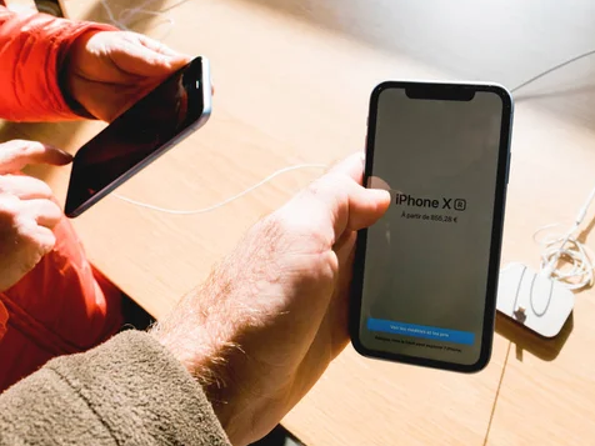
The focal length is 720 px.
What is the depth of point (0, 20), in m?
0.507
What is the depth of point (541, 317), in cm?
38.9
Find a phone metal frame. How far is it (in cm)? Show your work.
Position in the image: (496, 224)
Endpoints: (424, 364), (456, 84)
Size in pixels = sqrt((456 - 424)^2 + (364 - 84)^2) = 282 px
Actual size ≈ 14.8 cm
Depth = focal length * actual size / size in pixels = 720 * 14.8 / 282 = 37.8 cm
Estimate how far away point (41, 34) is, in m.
0.506
